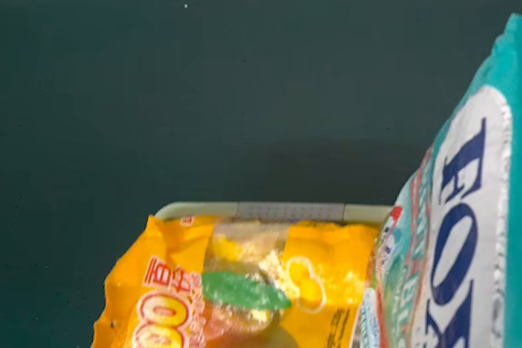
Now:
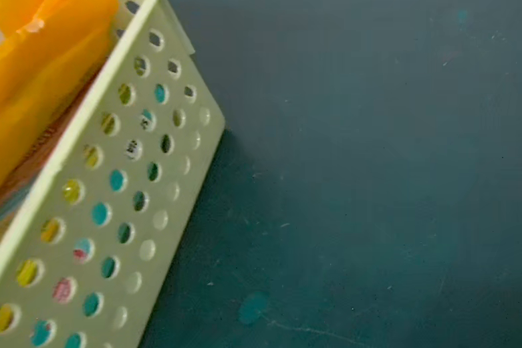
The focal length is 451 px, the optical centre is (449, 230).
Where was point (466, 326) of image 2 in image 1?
out of view
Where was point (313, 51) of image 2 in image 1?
hidden
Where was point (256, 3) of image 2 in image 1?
[426, 143]
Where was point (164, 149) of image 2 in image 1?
hidden
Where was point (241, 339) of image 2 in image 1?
out of view
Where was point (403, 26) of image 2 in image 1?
out of view
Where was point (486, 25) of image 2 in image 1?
out of view
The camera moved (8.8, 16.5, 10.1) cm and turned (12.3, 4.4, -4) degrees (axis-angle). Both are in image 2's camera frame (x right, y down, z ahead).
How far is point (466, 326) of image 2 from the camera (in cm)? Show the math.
Same point in image 1: out of view, so can't triangulate
Depth: about 21.7 cm
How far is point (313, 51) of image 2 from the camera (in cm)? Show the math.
Same point in image 1: hidden, so can't triangulate
Depth: about 30.3 cm
